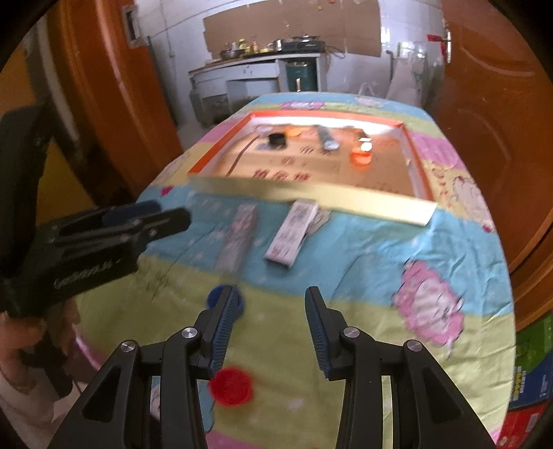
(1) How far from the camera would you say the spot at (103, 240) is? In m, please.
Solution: I'd say 0.084 m.
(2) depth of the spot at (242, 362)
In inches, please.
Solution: Roughly 5.5 in.
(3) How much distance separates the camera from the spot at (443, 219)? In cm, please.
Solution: The spot at (443, 219) sits about 19.2 cm away.
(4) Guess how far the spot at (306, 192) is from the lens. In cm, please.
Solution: It's roughly 21.8 cm from the lens.
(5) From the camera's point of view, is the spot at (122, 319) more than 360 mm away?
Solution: nope
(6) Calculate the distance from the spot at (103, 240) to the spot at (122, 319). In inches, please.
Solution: I get 5.5 in.
